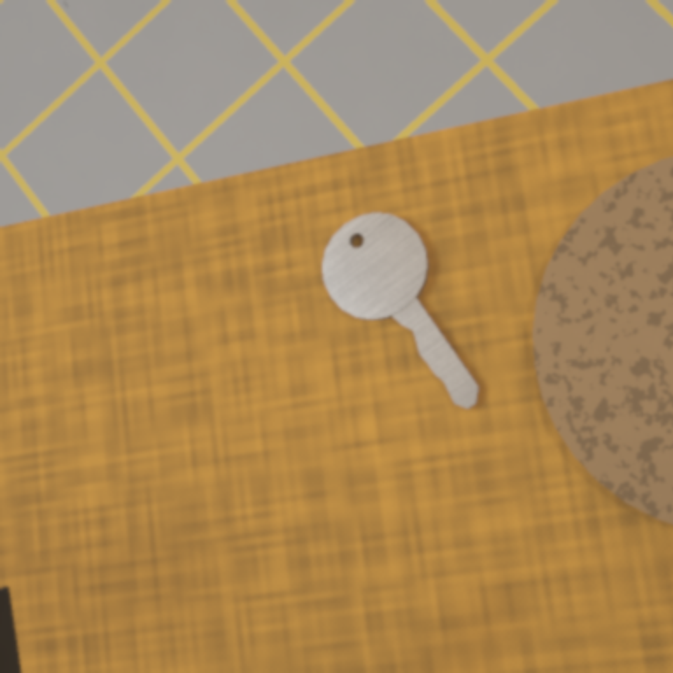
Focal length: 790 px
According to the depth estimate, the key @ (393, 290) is 202 millimeters from the camera.
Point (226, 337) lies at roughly 212 millimeters from the camera.
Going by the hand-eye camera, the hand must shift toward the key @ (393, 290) up.
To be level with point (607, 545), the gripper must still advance 88 millimeters.
